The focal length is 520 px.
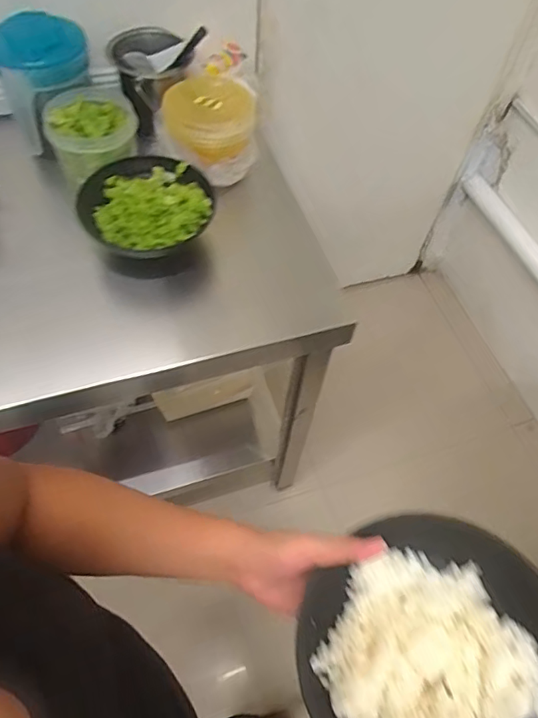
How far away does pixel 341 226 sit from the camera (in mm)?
1514

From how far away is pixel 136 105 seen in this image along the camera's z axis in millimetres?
805

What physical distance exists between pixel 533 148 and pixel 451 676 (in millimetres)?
1260

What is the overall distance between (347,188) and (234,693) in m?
1.25

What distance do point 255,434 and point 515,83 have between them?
39.04 inches

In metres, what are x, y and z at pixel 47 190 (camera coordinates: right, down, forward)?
(-0.333, -0.253, 0.785)

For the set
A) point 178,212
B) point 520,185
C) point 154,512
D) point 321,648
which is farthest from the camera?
point 520,185

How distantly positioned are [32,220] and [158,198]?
0.21m

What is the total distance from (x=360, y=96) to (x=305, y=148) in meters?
0.17

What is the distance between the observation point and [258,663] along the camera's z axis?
1.17 m

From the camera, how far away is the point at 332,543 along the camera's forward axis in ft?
1.26

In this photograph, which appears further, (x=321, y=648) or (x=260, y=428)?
(x=260, y=428)

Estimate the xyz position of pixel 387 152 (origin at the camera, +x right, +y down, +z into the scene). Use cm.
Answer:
(30.9, -53.5, 135.7)

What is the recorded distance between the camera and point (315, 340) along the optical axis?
0.71 meters

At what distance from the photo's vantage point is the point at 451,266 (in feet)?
5.53

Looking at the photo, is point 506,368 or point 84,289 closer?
point 84,289

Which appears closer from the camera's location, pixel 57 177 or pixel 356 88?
pixel 57 177

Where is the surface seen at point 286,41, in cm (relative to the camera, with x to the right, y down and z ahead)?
(3.3, -59.9, 98.8)

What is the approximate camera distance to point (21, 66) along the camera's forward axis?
2.587 feet

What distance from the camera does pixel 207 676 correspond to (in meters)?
1.18

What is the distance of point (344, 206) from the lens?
1.45m

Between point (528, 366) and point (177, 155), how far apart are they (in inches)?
46.05

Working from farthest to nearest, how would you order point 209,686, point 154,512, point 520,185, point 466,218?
1. point 466,218
2. point 520,185
3. point 209,686
4. point 154,512
